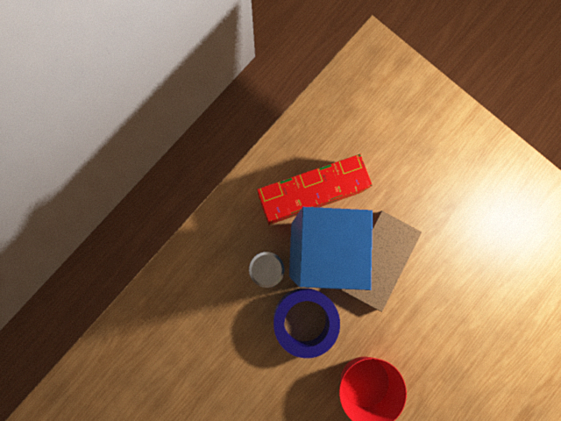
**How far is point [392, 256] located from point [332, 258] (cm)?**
27

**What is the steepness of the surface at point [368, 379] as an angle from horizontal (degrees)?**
0

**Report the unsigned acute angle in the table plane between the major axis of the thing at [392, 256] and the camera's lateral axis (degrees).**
62

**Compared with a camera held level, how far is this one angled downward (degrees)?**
84

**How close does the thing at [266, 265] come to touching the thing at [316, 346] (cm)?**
3

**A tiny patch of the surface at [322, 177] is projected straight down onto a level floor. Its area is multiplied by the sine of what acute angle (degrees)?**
90

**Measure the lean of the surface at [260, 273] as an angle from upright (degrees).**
90

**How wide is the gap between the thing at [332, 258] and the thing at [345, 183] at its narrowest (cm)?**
1

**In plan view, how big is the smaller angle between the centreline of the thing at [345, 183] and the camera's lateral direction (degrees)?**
19

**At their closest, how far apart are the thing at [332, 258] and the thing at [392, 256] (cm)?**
1

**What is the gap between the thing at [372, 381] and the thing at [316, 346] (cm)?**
4

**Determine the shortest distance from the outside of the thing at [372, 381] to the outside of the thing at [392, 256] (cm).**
8

